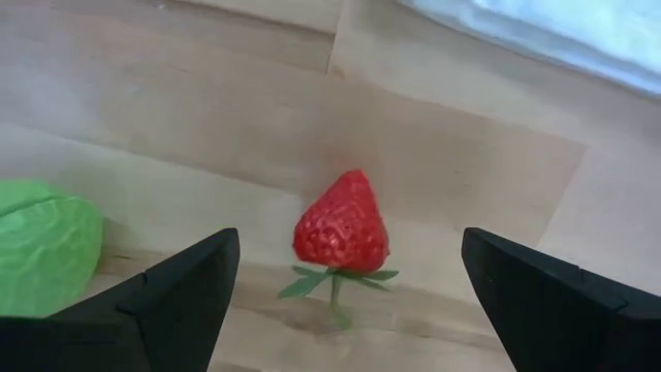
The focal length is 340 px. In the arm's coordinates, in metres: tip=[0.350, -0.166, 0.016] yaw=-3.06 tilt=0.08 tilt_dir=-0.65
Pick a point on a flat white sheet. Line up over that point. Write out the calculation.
Flat white sheet: at (537, 30)
Going straight down, the gripper lands at: (361, 242)
Offset right in the image ≈ 0.051 m
Offset up in the image ≈ 0.064 m
Image right, in the arm's axes = (cos(yaw), sin(yaw)) = (cos(-3.06), sin(-3.06)) = (-0.997, -0.082)
Image up, in the arm's axes = (-sin(yaw), cos(yaw)) = (0.082, -0.997)
Move = offset right · image right + offset up · image up = 0.051 · (-0.997, -0.082) + 0.064 · (0.082, -0.997) = (-0.046, -0.068) m
Target = tip + move = (0.350, -0.166) + (-0.046, -0.068) = (0.304, -0.234) m
Distance to move = √((-0.046)² + (-0.068)²) = 0.082 m
Already lined up (within 0.02 m)? 0.082 ≥ 0.02, so no
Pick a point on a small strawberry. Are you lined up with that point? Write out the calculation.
Small strawberry: at (341, 233)
Going straight down, the gripper lands at: (361, 242)
Offset right in the image ≈ -0.007 m
Offset up in the image ≈ 0.006 m
Image right, in the arm's axes = (cos(yaw), sin(yaw)) = (cos(-3.06), sin(-3.06)) = (-0.997, -0.082)
Image up, in the arm's axes = (-sin(yaw), cos(yaw)) = (0.082, -0.997)
Move = offset right · image right + offset up · image up = -0.007 · (-0.997, -0.082) + 0.006 · (0.082, -0.997) = (0.007, -0.005) m
Target = tip + move = (0.350, -0.166) + (0.007, -0.005) = (0.357, -0.171) m
Distance to move = √(0.007² + (-0.005)²) = 0.009 m
Lined up (within 0.02 m)? 0.009 < 0.02, so yes
